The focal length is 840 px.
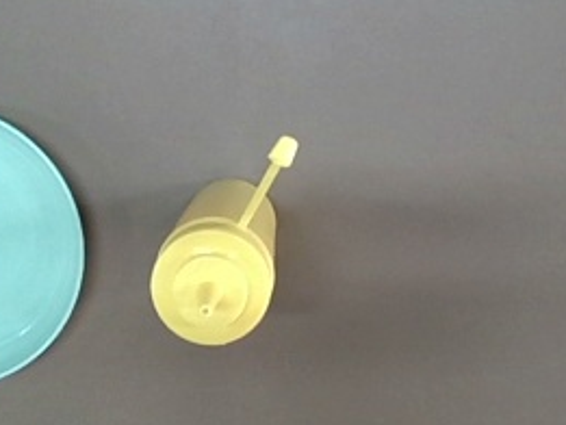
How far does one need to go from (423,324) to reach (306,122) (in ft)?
0.544

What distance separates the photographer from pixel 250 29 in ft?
1.854

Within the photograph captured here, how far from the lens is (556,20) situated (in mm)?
560

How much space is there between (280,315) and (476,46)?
23.1 cm

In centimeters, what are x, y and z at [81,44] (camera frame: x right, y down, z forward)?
(-13.8, -11.5, 56.9)

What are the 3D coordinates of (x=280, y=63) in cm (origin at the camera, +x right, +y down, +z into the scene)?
(-0.1, -10.2, 56.9)

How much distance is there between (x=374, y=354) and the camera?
0.606 metres

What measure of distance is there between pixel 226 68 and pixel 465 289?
8.96 inches

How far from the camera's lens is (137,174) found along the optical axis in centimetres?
58.5

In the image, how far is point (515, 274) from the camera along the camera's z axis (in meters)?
0.593

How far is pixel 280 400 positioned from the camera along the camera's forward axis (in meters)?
0.614

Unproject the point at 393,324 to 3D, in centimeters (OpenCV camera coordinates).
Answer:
(7.9, 7.9, 60.2)

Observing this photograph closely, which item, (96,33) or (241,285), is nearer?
(241,285)

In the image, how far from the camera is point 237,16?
1.848ft

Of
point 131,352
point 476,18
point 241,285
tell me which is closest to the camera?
point 241,285

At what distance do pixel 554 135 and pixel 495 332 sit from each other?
145 mm

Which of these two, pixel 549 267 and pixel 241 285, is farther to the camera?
pixel 549 267

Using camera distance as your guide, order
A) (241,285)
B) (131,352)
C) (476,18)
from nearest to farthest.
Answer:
(241,285) → (476,18) → (131,352)

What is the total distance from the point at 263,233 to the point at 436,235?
142 mm

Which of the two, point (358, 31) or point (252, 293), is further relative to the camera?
point (358, 31)

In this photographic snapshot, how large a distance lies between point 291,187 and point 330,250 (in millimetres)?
52

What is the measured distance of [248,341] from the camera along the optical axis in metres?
0.607

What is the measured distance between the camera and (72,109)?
1.894 feet
